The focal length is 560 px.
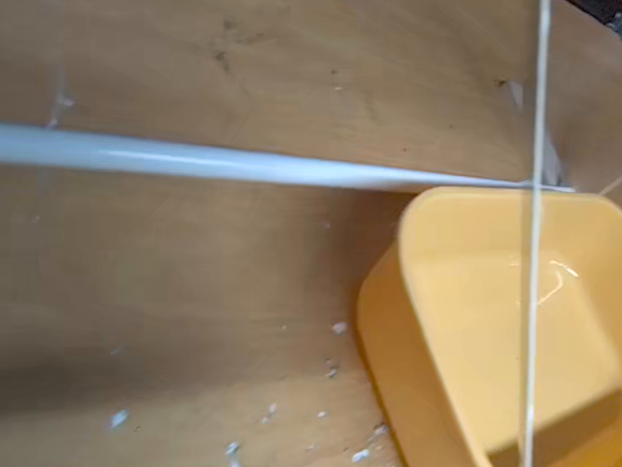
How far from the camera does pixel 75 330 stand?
9.48 inches

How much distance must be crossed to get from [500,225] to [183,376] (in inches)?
7.55

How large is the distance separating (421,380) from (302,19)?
0.25m

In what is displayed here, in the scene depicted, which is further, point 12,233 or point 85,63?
point 85,63

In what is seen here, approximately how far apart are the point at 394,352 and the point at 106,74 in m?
0.17

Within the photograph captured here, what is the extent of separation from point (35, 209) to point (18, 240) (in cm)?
1.4

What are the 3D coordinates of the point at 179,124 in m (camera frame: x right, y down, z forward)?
(-0.055, -0.045, 0.310)

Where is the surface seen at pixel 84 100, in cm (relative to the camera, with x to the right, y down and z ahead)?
(-8.7, -4.9, 29.4)

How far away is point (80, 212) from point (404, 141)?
0.20 meters

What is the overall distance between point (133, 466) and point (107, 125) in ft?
0.46

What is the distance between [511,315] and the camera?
1.146ft

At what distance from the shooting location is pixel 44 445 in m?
0.22

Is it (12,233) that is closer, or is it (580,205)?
(12,233)

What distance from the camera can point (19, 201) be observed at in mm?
258

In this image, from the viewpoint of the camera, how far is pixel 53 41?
302 millimetres

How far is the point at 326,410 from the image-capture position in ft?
0.87

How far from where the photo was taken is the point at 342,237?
0.32 metres

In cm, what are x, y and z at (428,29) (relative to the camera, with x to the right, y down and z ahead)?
(9.7, -15.2, 47.0)

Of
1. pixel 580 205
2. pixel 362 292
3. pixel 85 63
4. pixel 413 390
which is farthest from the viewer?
pixel 580 205

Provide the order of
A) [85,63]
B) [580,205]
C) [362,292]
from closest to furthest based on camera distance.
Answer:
[362,292], [85,63], [580,205]

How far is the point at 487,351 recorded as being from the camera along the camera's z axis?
32.4cm

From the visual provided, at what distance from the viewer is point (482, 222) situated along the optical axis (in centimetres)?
32.0
